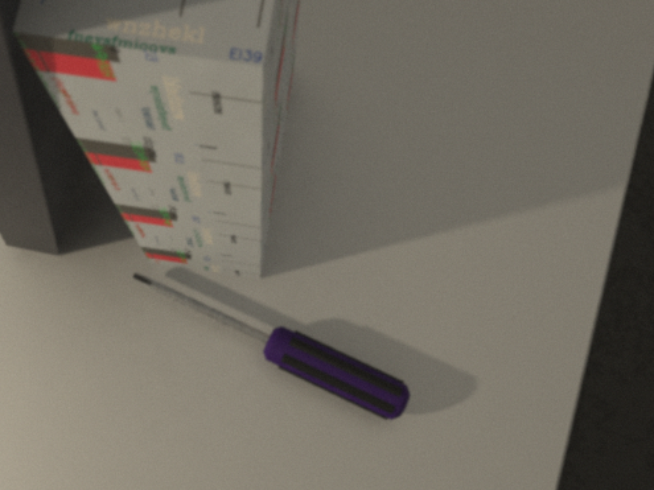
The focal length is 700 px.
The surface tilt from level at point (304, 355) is 7°.
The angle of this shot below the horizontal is 73°.
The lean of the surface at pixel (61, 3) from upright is 90°.
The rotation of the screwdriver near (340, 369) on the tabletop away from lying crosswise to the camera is 24°.
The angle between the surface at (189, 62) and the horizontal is 88°.
